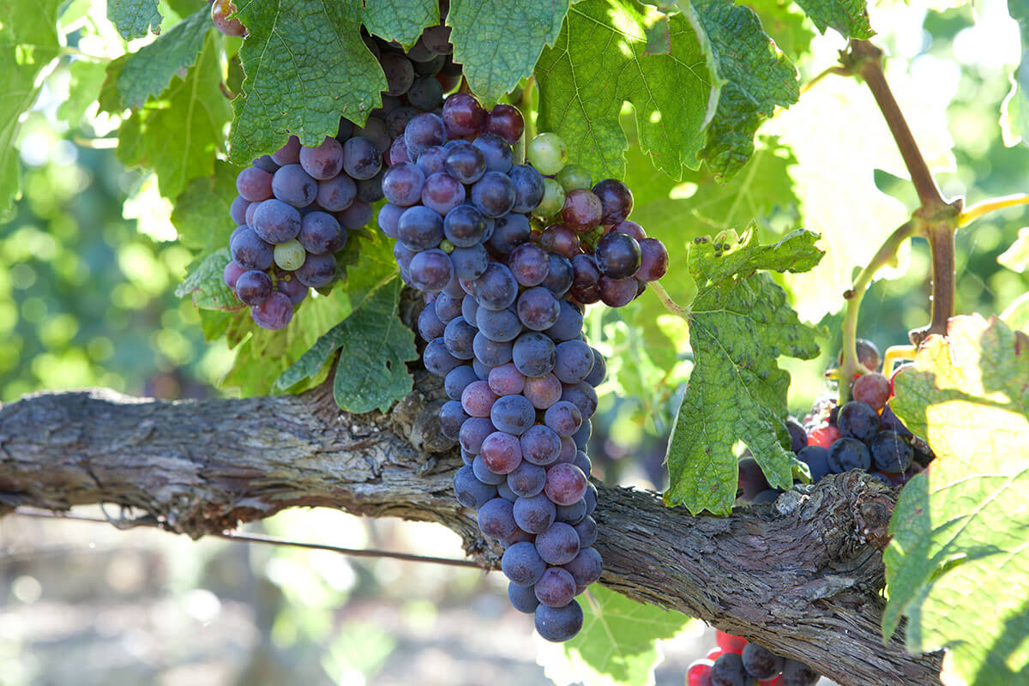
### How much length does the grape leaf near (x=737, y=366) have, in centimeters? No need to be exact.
About 9 cm.

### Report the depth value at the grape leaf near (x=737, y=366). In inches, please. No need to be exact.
About 16 in.

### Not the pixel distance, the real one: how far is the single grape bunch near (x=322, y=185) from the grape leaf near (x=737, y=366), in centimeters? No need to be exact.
About 15 cm.

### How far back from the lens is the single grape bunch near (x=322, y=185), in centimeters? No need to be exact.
About 40 cm.

